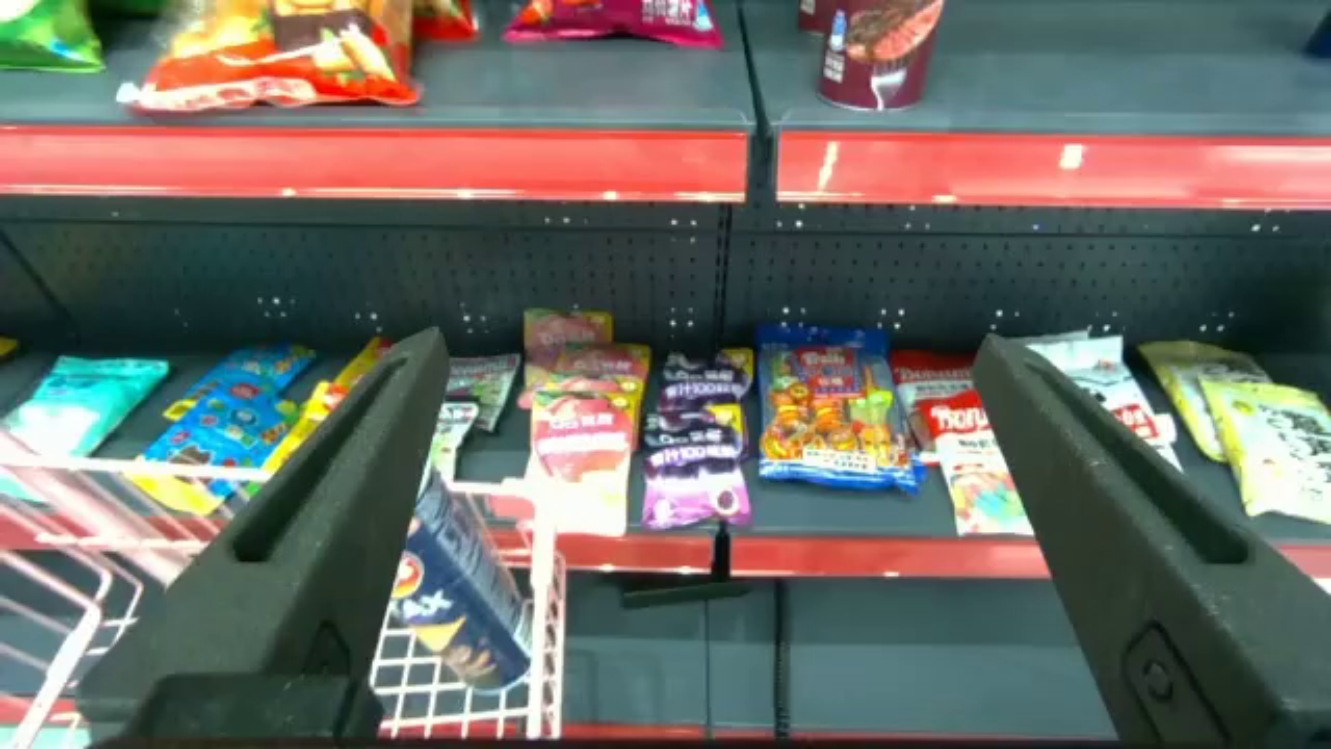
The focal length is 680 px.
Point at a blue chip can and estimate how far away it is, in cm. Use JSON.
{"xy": [460, 604], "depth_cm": 40.9}
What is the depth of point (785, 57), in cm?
48.4
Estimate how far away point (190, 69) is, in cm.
42.1
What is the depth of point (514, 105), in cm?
41.9
